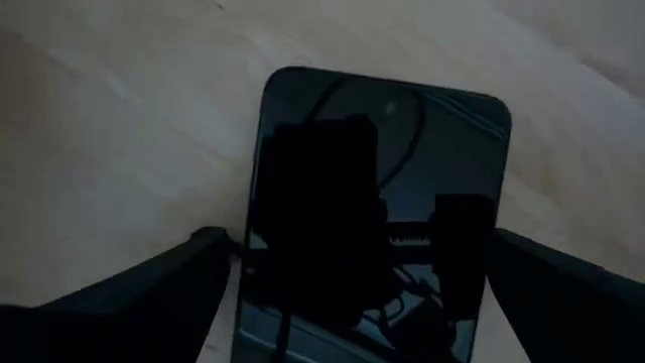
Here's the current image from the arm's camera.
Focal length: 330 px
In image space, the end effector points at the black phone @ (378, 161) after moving up.
